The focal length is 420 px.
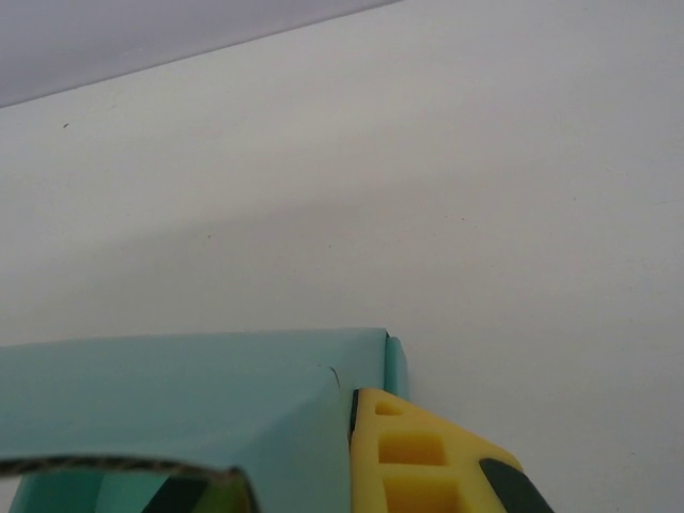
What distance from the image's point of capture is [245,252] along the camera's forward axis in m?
0.247

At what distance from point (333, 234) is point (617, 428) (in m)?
0.160

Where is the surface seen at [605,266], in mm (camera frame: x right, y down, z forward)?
(126, 5, 200)

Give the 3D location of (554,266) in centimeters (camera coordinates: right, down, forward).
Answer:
(10.4, 0.5, 20.5)

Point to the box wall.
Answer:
[192, 390]

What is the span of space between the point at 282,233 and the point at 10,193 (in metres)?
0.237

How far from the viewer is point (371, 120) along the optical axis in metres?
0.282

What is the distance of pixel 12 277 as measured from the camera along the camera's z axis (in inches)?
10.83

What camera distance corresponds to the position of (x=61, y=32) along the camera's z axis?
353mm

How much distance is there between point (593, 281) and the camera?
19.7 centimetres

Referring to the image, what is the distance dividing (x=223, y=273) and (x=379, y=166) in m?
0.114

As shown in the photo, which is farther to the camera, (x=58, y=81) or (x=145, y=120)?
(x=58, y=81)

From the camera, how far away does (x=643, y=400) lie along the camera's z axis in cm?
16.9

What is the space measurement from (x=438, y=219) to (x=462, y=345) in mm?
73

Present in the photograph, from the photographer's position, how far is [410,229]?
0.232 metres

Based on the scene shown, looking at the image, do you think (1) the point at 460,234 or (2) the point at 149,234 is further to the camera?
(2) the point at 149,234

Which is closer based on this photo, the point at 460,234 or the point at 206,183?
the point at 460,234

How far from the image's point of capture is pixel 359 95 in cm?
29.6
